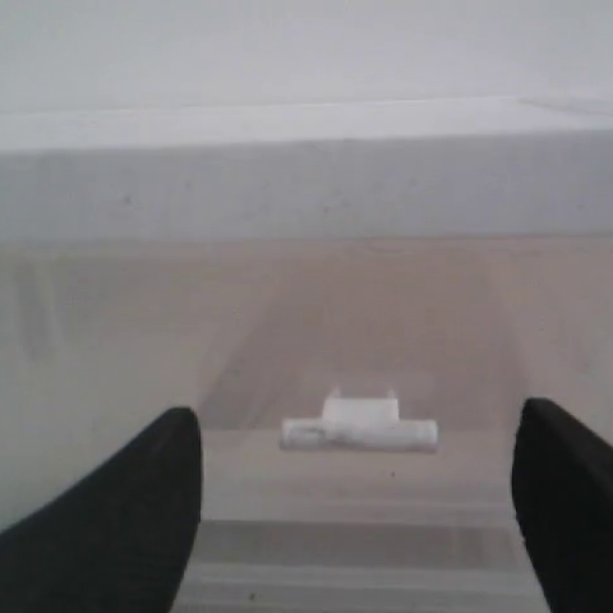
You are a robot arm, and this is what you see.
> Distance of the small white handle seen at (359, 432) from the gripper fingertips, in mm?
approx. 3 millimeters
